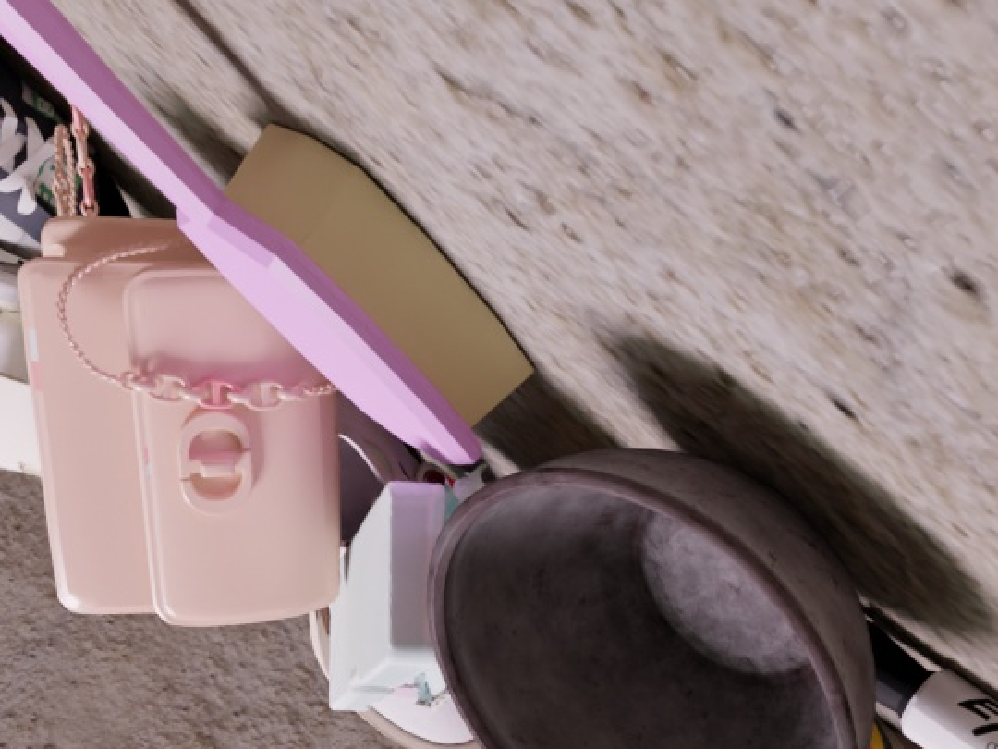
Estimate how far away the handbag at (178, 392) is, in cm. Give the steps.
Edge pixels: (165, 219), (169, 624)
Actual size ≈ 16.9 cm
Size in the image = sqrt((169 - 165)^2 + (624 - 219)^2) = 405 px
Focal length ≈ 1700 px
Distance = focal length * actual size / size in the image = 1700 * 16.9 / 405 = 70.9 cm
